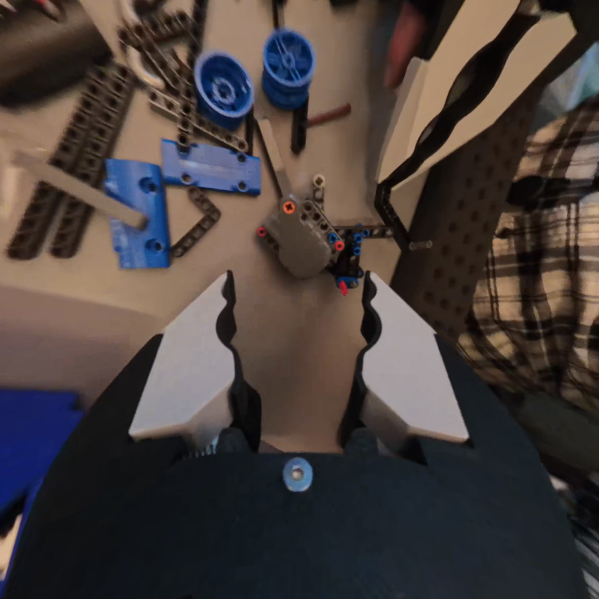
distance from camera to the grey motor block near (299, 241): 15.7cm
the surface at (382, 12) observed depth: 18.8cm
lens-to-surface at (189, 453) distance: 6.3cm
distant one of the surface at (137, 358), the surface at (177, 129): the surface at (177, 129)
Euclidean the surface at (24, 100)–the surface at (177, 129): 6.4cm
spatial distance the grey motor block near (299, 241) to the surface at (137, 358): 10.8cm
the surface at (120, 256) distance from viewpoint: 13.8cm
